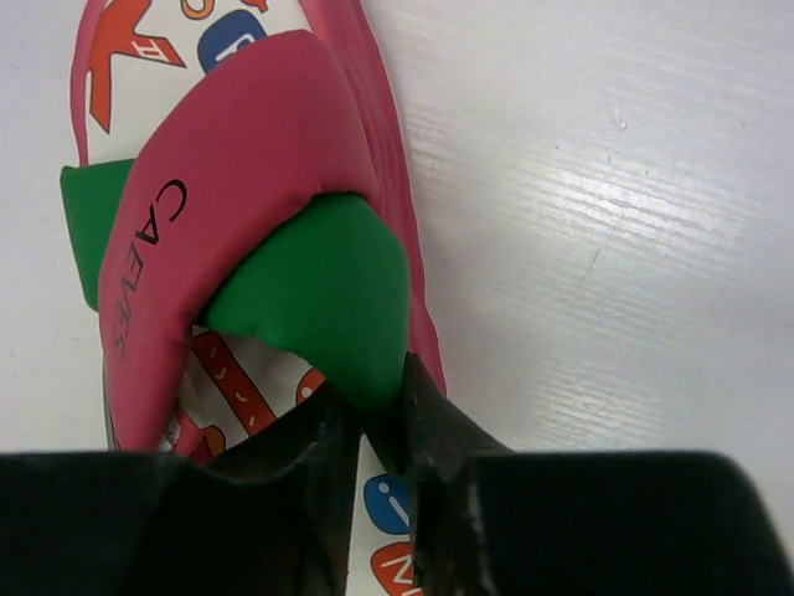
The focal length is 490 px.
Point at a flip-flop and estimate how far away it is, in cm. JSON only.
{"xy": [241, 143], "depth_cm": 9.9}
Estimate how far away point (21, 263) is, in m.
0.203
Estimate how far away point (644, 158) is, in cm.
15.7
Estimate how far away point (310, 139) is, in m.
0.100
